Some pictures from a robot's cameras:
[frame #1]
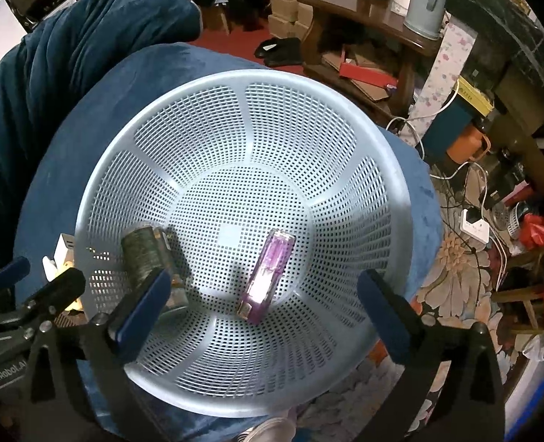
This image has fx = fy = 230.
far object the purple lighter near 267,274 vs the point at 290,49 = point at 290,49
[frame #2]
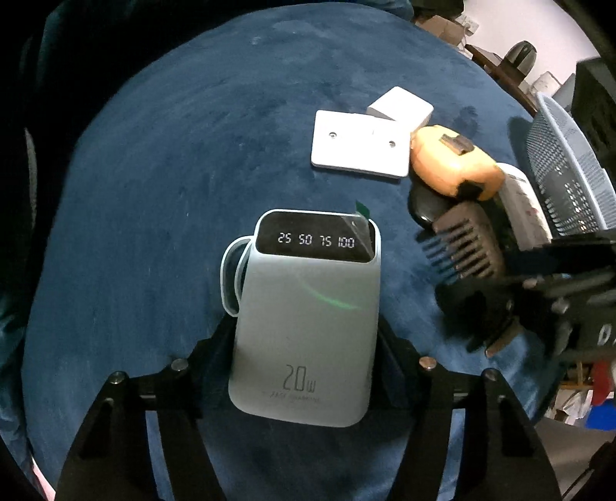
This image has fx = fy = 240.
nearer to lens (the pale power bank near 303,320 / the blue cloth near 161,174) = pale power bank
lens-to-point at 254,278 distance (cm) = 10.0
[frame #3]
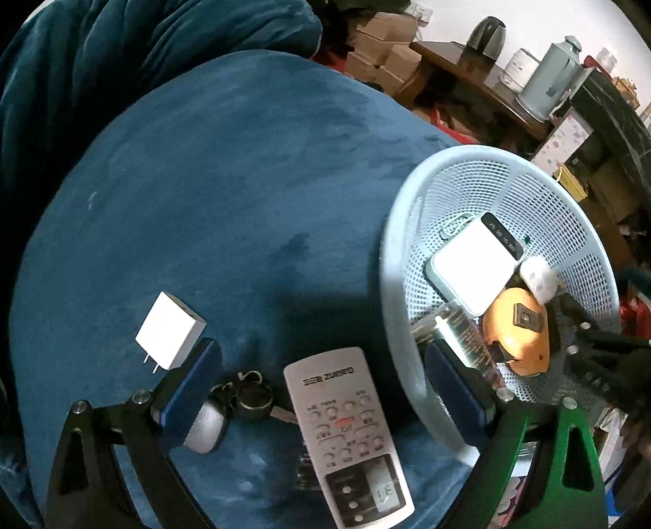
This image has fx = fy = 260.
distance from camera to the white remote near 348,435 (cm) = 13.8
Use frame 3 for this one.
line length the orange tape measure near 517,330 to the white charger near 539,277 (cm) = 6.1
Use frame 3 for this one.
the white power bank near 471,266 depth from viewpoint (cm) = 18.3
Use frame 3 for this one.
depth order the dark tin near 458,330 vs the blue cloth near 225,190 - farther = blue cloth
